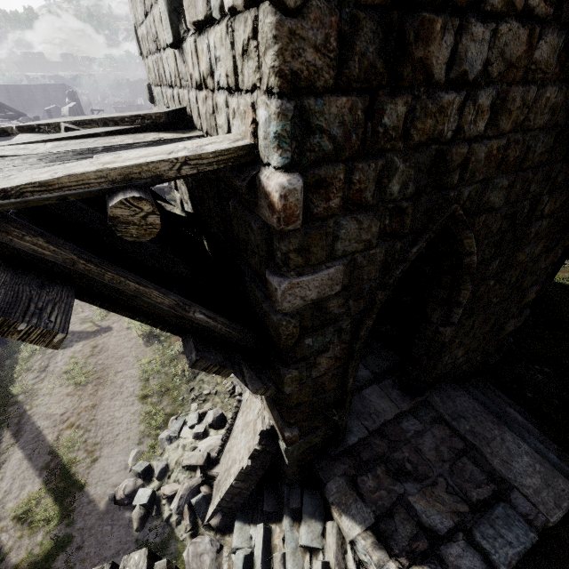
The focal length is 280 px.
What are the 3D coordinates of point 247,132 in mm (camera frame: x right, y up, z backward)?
(-279, 1146, -2150)

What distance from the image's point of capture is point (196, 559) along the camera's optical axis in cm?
454

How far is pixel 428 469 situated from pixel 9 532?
742cm

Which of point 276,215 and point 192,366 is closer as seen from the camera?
point 276,215

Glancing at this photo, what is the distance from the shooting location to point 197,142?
2.22 m

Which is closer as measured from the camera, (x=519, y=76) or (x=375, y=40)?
(x=375, y=40)

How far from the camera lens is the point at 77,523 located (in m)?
5.12

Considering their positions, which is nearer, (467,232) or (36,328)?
(36,328)

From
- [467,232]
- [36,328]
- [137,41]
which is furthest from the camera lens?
[137,41]

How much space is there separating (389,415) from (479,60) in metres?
5.31

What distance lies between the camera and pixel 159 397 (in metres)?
7.29

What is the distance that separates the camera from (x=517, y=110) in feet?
8.80

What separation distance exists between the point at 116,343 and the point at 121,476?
175 inches

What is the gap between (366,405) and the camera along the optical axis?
5.57 m

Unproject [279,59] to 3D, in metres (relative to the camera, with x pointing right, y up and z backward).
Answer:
(-0.03, 1.24, -1.57)

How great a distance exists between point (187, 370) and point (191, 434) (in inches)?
86.6

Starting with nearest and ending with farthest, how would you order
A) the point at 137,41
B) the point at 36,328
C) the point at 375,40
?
1. the point at 36,328
2. the point at 375,40
3. the point at 137,41

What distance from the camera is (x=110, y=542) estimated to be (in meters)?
4.84

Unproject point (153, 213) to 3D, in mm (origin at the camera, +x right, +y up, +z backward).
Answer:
(-831, 448, -1803)

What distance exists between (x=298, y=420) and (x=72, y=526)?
16.0 ft

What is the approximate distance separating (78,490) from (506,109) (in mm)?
8790

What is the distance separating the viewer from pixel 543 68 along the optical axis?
2.55 metres

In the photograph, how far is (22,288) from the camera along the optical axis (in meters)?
1.67
